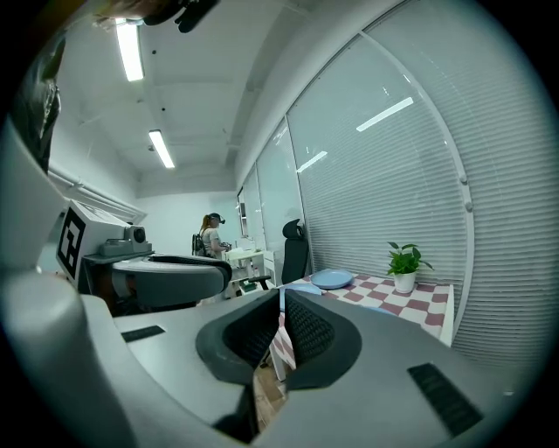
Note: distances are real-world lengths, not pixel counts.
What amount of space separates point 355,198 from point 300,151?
0.747 meters

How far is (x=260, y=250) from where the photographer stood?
223.6 centimetres

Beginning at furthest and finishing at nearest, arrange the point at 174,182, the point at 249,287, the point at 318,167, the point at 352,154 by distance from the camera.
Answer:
the point at 174,182 → the point at 249,287 → the point at 318,167 → the point at 352,154

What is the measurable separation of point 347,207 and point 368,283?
0.490 metres

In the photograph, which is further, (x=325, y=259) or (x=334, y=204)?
(x=325, y=259)

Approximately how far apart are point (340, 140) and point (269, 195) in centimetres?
125.2

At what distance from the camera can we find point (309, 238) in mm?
1211

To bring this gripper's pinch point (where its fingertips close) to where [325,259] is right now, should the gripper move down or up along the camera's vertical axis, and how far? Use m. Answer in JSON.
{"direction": "down", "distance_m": 0.248}

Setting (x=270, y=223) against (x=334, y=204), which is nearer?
(x=334, y=204)

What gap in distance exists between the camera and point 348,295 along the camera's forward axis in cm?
53.6

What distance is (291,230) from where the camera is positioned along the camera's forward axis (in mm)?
1190

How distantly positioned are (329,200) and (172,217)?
4.065 m

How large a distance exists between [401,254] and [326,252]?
0.607 meters

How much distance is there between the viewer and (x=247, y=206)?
2992mm

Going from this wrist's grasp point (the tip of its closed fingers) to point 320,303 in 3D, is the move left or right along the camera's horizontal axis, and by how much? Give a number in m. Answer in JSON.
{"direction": "right", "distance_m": 0.033}

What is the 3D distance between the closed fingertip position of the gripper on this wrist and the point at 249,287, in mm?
1561

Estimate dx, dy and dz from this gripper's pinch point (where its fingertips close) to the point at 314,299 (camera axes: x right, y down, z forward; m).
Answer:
(0.030, 0.000, -0.023)

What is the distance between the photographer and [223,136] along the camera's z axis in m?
2.660

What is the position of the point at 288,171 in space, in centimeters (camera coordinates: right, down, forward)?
(7.7, -57.3, 137.6)

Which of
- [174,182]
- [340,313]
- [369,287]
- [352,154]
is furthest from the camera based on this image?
[174,182]

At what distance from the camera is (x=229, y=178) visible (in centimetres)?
390.8

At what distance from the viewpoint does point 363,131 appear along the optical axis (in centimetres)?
63.4

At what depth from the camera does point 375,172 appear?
63.4cm

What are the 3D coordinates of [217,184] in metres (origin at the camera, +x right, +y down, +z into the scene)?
(-1.963, -1.218, 3.743)

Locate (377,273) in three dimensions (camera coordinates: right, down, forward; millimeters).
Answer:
(580, 300, 665)

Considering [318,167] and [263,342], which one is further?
[318,167]

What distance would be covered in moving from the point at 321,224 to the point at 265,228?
1229 millimetres
